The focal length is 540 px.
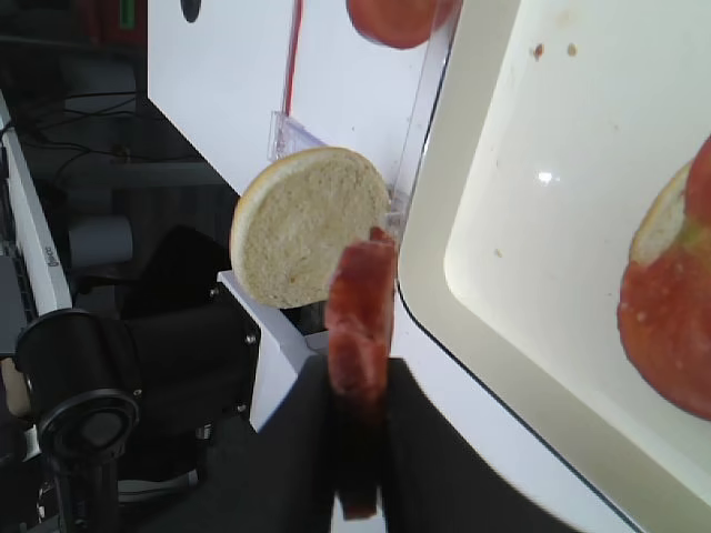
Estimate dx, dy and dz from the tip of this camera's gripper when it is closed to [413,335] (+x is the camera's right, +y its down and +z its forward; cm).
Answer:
(3.2, 1.6, 19.1)

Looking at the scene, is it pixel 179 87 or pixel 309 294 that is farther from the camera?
pixel 179 87

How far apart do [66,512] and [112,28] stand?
4.694 ft

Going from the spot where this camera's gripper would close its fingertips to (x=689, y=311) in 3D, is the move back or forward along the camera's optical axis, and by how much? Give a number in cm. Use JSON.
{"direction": "forward", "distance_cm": 4.4}

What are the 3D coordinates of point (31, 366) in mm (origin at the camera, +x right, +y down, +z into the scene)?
(-209, 75, 350)

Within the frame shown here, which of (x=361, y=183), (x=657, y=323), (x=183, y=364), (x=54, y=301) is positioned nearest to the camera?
(x=657, y=323)

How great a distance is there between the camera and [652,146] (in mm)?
188

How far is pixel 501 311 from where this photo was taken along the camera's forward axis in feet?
0.826

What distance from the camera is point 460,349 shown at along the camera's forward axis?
0.248 m

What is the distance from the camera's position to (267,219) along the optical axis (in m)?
0.260

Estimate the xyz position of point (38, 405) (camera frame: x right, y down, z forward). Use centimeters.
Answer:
(-19.8, 9.6, 33.7)

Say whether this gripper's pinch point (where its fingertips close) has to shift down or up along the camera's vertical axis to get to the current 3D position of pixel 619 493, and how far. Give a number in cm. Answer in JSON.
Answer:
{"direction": "down", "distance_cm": 5.3}

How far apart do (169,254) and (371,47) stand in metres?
1.650

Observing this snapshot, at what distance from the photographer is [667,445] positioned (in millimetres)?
196

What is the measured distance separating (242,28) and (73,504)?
37.0cm

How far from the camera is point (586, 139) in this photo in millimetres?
207

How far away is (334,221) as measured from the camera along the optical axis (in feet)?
0.928

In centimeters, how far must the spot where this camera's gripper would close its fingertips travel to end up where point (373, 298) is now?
3.2

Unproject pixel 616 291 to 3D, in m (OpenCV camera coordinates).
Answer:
(0.096, 0.016, 0.204)

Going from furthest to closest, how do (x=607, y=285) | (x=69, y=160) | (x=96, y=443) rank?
(x=69, y=160) > (x=96, y=443) > (x=607, y=285)

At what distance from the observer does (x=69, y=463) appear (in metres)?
0.351

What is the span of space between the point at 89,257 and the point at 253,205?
229.2 centimetres

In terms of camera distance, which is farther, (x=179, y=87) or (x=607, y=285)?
(x=179, y=87)

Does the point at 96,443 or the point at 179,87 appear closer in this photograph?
the point at 96,443

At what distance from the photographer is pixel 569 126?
212 millimetres

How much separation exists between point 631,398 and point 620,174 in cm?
8.3

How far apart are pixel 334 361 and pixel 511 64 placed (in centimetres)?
18.0
